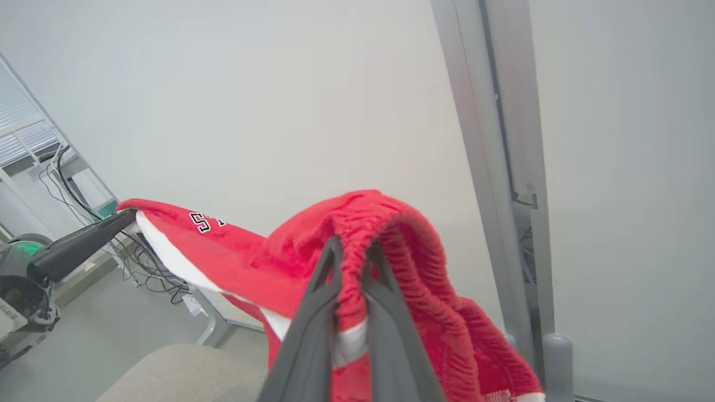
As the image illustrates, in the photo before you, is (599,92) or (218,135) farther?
(218,135)

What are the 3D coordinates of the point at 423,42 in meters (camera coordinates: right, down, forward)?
(0.061, -0.146, 0.279)

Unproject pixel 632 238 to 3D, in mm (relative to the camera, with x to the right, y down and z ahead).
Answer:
(269, 37, 305)

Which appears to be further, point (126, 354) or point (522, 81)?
point (126, 354)

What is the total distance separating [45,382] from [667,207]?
181.0 cm

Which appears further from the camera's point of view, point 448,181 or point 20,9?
point 20,9

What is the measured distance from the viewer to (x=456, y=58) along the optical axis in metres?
0.28

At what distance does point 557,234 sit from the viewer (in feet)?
1.11

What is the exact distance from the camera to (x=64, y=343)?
127.8 centimetres

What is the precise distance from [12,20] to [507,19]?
0.90 metres

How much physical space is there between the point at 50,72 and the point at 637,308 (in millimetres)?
1061

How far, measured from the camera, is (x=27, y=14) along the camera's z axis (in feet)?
1.70

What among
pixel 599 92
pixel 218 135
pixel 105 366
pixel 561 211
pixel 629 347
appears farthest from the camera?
pixel 105 366

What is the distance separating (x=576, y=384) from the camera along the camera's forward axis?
0.46 m

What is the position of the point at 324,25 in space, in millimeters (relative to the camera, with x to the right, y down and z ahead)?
(-34, -179, 308)

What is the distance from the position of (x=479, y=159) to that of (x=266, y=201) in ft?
1.12

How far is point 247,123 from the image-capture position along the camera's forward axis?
434 mm

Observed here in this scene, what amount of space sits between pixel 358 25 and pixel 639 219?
324 mm

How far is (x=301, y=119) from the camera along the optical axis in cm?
38.8

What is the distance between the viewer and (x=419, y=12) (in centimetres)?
26.7

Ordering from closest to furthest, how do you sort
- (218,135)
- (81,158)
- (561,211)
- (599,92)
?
(599,92) → (561,211) → (218,135) → (81,158)

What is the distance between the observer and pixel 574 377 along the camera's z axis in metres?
0.45

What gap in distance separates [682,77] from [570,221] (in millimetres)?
153
